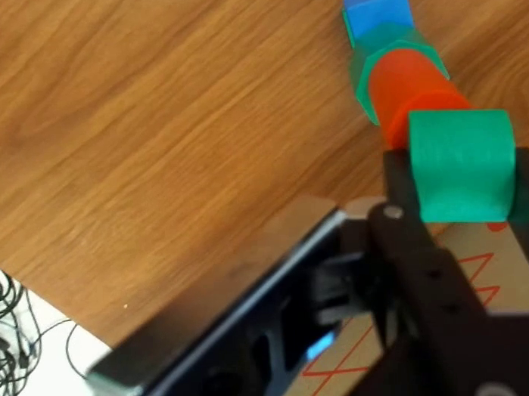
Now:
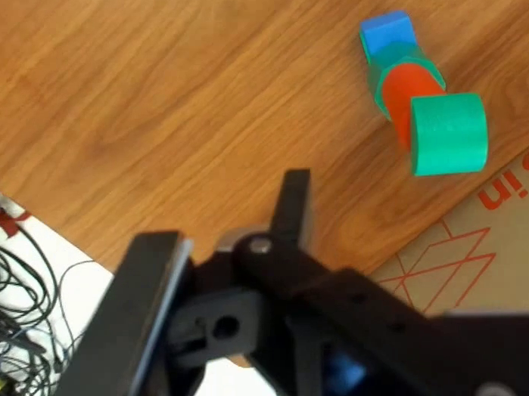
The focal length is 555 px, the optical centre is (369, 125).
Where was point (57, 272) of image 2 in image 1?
hidden
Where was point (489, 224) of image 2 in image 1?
[492, 250]
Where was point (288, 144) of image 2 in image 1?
[252, 145]
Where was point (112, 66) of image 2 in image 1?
[30, 41]
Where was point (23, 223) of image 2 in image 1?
out of view
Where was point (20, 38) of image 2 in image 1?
out of view
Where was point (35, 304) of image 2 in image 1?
out of view
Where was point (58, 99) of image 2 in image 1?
out of view
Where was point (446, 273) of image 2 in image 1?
hidden
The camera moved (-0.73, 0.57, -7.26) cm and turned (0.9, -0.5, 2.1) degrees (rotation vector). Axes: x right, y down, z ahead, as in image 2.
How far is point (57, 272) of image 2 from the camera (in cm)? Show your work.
Match in image 1: hidden, so can't triangulate
Estimated depth ≈ 123.3 cm
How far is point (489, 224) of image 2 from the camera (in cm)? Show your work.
Match in image 1: (492, 250)
Lens distortion: small
Without the rotation = (492, 250) rotated by (-0.9, 0.5, -2.1) degrees = (502, 255)
Parallax in y = 255 - 224 = 31 px
Pixels from centre = 255 - 125 = 130 px
Depth = (focal length · move down - pixels from centre · move ahead) / parallax = (555 · 0.57 - 130 · (-7.26)) / 31 = (316.35 - (-943.8)) / 31 = 1260.15 / 31 = 40.7 cm
